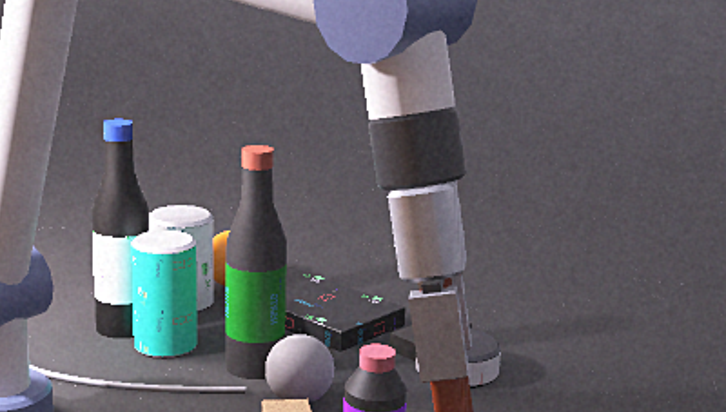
What's the length of the vector from the can at (164, 294) to pixel (621, 276) in feet?
Answer:
2.0
Now find how far the ball at (300, 369) is from pixel (392, 318). Give it in feet.
Answer:
0.8
Tell me: pixel (402, 77) or the ball at (300, 369), which is nearer the camera?
Answer:
pixel (402, 77)
